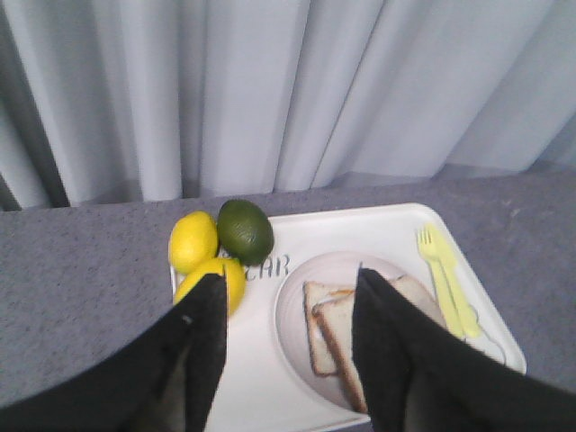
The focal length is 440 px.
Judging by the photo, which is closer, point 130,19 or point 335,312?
point 130,19

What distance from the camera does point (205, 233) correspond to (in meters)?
0.50

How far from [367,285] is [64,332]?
453 millimetres

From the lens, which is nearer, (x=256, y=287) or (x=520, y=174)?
(x=256, y=287)

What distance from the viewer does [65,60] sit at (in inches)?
16.84

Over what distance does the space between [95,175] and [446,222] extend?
0.48 meters

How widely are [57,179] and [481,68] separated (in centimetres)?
54.7

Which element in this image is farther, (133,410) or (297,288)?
(297,288)

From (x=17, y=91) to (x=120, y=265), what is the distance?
213 millimetres

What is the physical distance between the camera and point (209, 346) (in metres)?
0.10

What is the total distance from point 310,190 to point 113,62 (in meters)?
0.31

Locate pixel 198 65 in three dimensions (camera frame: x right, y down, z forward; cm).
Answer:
(-9.9, -14.3, 48.5)

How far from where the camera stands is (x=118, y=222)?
21.93 inches

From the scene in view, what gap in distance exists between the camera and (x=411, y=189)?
0.67 metres

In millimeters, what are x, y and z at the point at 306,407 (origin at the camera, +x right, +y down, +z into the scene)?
(18, 212, 446)

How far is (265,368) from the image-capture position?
1.524 ft

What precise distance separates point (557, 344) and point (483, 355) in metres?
0.57

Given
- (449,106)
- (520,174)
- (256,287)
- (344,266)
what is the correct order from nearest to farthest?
1. (256,287)
2. (344,266)
3. (449,106)
4. (520,174)

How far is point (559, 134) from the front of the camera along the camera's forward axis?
78.0 cm

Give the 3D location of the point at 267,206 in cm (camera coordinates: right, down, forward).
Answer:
(-2.9, 1.4, 60.8)

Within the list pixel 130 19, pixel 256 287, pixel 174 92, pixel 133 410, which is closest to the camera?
pixel 133 410

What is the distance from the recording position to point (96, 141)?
52.5cm

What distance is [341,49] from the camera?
459 mm
